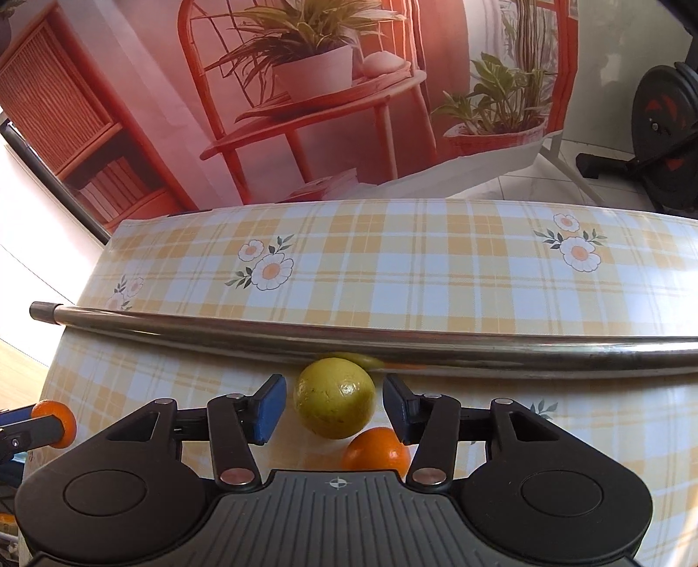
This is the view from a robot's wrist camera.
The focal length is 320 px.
Question: How long would a straight line from pixel (544, 228) to pixel (311, 345) be in centimetres?
Answer: 21.7 centimeters

Question: depth of pixel (139, 230)
I need it in centimetres.
Answer: 40.2 centimeters

Question: Please compare pixel (544, 228) and pixel (186, 158) and say which is nearer to the camera.
Answer: pixel (544, 228)

Question: From the camera's point of view, how much farther is pixel (292, 119) than pixel (311, 345) in centimetres?
Answer: 31.9 centimeters

Question: Is pixel (569, 148) nearer the camera than pixel (214, 432), or is it the reverse?
Answer: pixel (214, 432)

Question: Q: distance between pixel (214, 432) and pixel (139, 230) in centimetres?
Answer: 43.6 centimeters

Question: How far apart, point to point, are pixel (569, 148) and pixel (292, 119) in centimetres?
Answer: 102.1 centimeters

